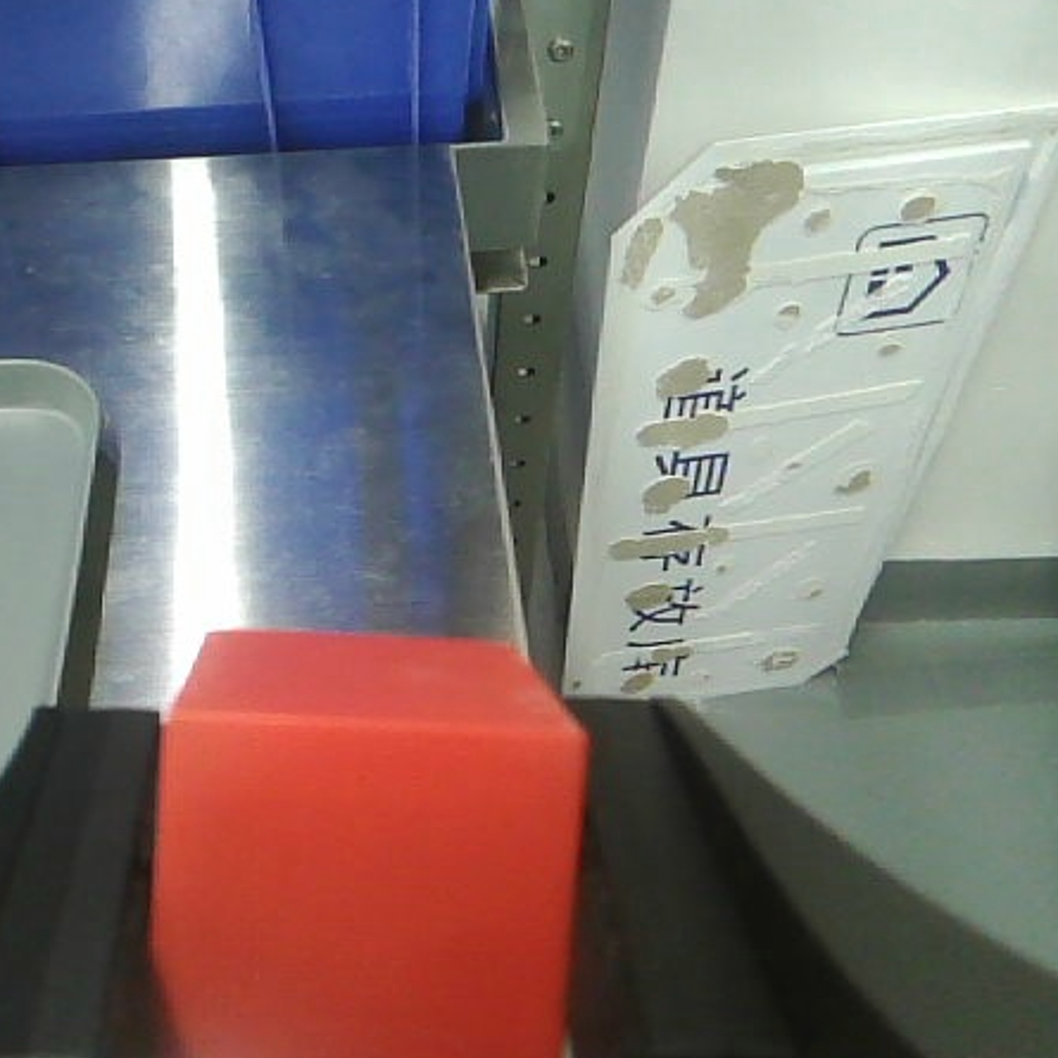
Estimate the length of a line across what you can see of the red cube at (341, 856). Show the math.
Real span ≈ 3.1 cm
Endpoints: (154, 848), (579, 867)
Span in the image = √((579 − 154)² + (867 − 848)²) = 425 px
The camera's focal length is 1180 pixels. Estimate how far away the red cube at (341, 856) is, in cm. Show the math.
Distance = focal length × real span ÷ span in the image = 1180 × 3.1 ÷ 425 = 8.6 cm
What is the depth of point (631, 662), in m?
1.185
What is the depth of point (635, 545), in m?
1.053
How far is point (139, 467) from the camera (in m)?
0.407
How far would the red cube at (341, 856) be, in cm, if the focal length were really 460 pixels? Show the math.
Distance = focal length × real span ÷ span in the image = 460 × 3.1 ÷ 425 = 3.4 cm
